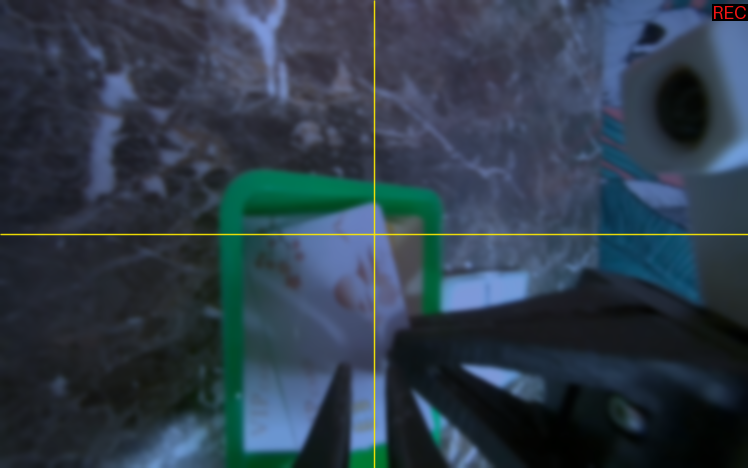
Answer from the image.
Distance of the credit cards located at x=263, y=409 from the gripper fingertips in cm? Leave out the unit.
4.3
